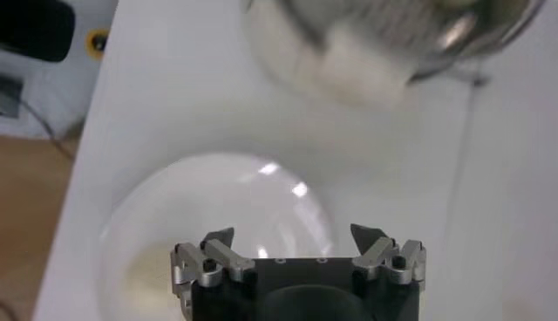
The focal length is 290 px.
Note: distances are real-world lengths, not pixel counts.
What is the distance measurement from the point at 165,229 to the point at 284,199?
0.16m

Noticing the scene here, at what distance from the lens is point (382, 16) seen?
30.9 centimetres

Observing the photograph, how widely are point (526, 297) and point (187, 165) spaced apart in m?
0.65

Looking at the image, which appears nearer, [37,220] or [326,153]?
[326,153]

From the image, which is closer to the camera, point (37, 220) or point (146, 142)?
point (146, 142)

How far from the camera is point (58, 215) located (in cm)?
103.3

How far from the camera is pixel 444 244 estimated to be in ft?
1.62

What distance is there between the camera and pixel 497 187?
0.52 metres

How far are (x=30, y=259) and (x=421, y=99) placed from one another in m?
1.32

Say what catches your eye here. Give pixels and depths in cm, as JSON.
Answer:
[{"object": "plate", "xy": [218, 209], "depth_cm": 39.4}]

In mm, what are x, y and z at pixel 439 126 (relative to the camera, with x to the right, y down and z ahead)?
(270, -63, 493)

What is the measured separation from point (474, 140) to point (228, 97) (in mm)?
431

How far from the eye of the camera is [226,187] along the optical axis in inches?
15.53

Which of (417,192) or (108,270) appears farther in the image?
(417,192)

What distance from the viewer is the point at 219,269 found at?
14.8cm

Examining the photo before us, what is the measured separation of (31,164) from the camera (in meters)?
1.01

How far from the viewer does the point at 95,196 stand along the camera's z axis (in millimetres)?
360

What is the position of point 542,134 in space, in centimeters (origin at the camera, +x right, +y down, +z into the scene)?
(49.6, -5.5, 54.6)
